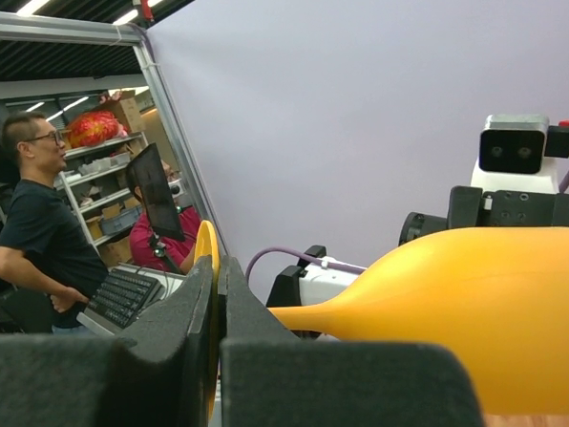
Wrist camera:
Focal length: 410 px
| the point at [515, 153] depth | 33.3cm |
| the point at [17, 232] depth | 132.1cm |
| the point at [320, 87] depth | 78.7cm |
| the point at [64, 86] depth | 419.3cm |
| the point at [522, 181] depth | 33.9cm |
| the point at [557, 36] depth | 65.5cm |
